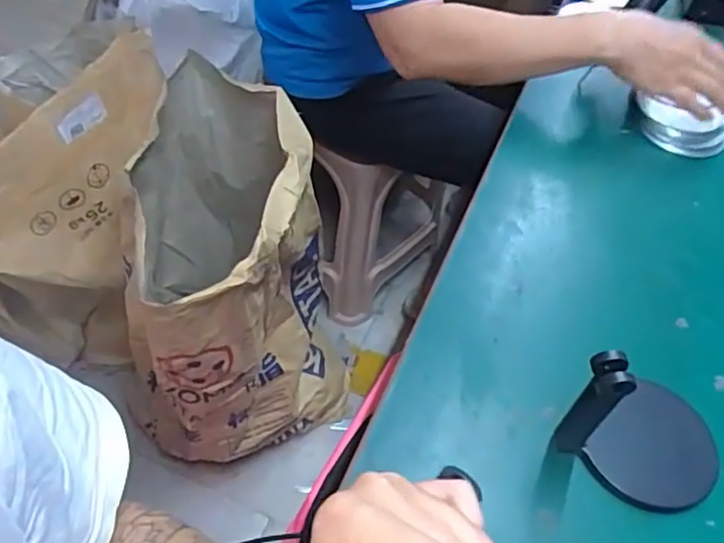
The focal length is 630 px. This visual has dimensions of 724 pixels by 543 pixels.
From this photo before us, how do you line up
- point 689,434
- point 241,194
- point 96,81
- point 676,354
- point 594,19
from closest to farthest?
1. point 689,434
2. point 676,354
3. point 594,19
4. point 96,81
5. point 241,194

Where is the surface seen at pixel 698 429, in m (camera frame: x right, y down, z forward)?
(0.249, 0.117, 0.472)

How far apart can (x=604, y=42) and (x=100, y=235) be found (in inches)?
30.53

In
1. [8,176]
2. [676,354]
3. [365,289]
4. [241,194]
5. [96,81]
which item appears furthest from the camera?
[365,289]

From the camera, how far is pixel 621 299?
56.8cm

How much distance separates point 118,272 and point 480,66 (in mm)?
671

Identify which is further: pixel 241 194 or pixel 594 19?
pixel 241 194

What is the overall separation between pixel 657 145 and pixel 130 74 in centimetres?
68.7

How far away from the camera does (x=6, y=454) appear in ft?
0.785

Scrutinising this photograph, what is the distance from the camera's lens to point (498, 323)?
53.7cm

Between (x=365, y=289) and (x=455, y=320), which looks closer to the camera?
(x=455, y=320)

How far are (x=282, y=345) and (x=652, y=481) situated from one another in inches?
25.92

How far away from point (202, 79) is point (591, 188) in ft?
1.817

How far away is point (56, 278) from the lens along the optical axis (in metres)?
0.935

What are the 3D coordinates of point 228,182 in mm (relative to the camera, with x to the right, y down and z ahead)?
(-218, -145, 1013)

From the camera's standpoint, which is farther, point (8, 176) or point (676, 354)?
point (8, 176)

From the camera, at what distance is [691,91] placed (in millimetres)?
680

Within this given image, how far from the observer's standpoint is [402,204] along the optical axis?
1603mm

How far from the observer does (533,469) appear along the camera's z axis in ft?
1.522

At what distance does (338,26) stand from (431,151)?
24.8cm

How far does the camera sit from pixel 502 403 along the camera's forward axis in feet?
1.635

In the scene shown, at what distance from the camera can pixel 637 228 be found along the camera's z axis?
24.56 inches

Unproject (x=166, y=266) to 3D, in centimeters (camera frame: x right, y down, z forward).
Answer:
(-32.9, -0.9, 104.1)
